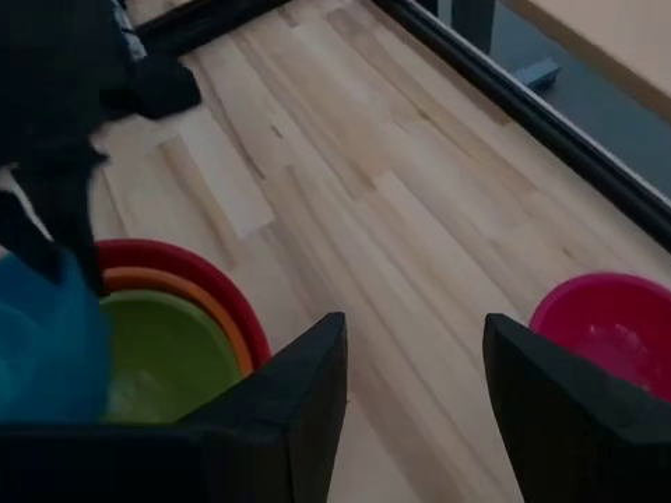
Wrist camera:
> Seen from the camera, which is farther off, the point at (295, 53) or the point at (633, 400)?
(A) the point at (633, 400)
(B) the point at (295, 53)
(B)
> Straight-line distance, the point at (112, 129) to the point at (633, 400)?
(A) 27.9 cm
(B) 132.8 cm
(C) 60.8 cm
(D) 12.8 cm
(C)
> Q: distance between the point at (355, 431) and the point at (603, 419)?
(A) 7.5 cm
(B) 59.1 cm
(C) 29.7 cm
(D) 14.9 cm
(C)
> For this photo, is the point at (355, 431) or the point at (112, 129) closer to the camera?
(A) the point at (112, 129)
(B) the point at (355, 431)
(B)
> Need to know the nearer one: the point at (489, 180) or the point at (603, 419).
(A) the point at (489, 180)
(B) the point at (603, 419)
(B)
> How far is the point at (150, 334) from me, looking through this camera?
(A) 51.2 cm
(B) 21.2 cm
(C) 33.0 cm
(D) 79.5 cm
(C)
